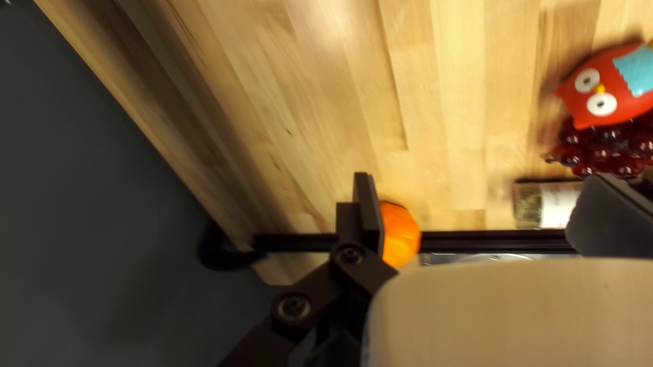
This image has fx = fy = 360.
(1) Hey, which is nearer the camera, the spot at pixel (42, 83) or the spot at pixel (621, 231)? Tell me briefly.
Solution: The spot at pixel (621, 231), by the look of it.
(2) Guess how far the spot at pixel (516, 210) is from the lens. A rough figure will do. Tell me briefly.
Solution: About 354 millimeters from the camera.
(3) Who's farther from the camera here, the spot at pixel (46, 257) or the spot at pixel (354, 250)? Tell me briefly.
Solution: I'd go with the spot at pixel (46, 257).
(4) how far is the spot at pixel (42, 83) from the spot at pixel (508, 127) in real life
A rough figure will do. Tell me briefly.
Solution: roughly 443 millimeters
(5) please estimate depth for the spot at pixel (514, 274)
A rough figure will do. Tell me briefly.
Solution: Around 75 millimeters.
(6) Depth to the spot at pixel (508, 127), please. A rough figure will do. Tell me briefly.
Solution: 321 millimeters or so.
